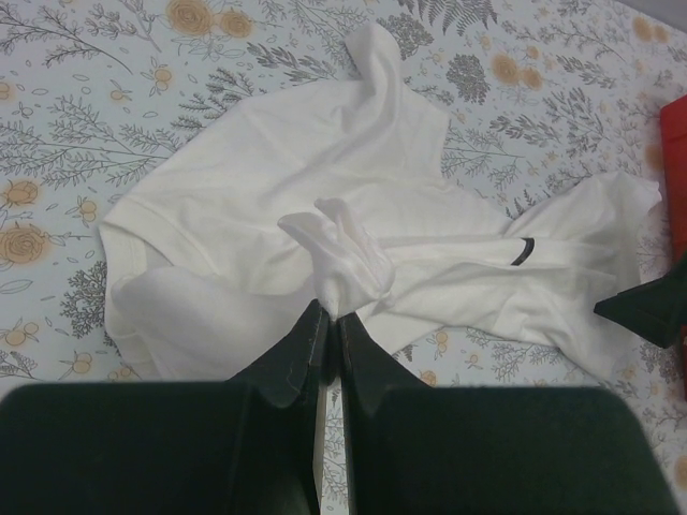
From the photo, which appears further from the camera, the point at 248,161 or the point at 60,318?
the point at 248,161

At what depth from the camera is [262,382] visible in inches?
3.12

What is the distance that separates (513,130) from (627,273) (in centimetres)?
22.9

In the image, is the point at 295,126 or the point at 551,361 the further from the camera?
the point at 551,361

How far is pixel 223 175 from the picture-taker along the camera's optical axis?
364 mm

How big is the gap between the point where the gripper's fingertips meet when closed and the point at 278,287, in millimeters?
219

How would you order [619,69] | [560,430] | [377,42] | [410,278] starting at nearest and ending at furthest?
[560,430] → [410,278] → [377,42] → [619,69]

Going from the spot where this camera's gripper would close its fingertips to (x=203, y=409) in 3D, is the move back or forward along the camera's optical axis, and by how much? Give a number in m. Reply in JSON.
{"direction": "back", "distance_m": 0.114}

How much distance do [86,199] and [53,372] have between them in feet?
0.431

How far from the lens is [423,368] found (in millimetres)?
402

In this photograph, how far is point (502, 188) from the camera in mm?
471

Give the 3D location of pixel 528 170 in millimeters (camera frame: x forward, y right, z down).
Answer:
(489, 227, -107)

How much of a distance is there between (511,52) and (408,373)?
54.7 cm

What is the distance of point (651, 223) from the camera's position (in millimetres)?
550

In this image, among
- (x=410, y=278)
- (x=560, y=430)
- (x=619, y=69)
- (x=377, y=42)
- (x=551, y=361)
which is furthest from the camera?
(x=619, y=69)

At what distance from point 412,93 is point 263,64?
0.524ft

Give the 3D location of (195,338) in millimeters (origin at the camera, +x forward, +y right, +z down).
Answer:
(260, -86, 48)

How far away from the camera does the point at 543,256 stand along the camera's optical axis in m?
0.462

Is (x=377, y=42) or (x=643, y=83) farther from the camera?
(x=643, y=83)

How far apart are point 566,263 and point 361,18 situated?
1.155 feet

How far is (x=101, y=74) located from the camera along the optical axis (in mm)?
342

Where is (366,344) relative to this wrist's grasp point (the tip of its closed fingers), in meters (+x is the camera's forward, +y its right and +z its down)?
(-0.048, 0.009, 0.002)

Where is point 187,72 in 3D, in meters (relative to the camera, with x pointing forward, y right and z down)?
(0.368, -0.130, -0.166)

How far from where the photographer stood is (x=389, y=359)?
0.302ft

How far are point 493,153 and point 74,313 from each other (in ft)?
1.437

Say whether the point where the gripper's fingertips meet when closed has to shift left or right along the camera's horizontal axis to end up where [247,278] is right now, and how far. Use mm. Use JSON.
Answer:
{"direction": "left", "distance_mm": 73}

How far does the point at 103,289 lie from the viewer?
319 millimetres
